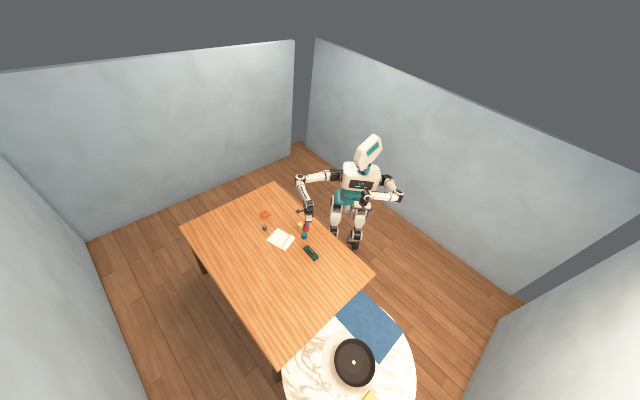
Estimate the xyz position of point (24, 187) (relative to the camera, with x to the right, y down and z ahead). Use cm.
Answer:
(-234.1, -9.9, 197.9)

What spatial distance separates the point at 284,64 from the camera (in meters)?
3.148

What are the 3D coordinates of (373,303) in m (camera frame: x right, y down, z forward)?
(0.400, 0.773, 1.866)

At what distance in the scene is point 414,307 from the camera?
2.654 metres

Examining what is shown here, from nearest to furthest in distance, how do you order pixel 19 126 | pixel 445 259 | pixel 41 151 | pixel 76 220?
pixel 19 126 < pixel 41 151 < pixel 76 220 < pixel 445 259

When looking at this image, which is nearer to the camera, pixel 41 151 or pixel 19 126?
pixel 19 126

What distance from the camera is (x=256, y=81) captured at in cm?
301.6

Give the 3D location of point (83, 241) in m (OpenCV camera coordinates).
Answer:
(-2.550, 0.447, 2.694)

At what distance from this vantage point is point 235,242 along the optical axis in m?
2.082

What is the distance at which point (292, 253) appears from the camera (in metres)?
2.073

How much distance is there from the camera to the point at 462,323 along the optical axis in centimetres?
259.6

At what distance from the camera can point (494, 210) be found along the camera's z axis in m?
2.600

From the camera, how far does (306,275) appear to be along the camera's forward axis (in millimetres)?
1952

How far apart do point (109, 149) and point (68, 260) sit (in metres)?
1.033

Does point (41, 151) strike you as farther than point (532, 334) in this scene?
Yes

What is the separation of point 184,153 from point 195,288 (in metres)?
1.524

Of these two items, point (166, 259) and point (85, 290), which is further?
point (166, 259)

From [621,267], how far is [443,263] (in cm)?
158.5

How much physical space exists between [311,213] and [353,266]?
573 mm

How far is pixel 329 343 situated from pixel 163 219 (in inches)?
99.22

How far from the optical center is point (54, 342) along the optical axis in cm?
121.2

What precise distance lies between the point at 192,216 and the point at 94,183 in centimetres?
98.8

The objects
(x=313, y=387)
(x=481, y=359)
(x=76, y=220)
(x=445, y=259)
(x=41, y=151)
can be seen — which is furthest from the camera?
(x=445, y=259)
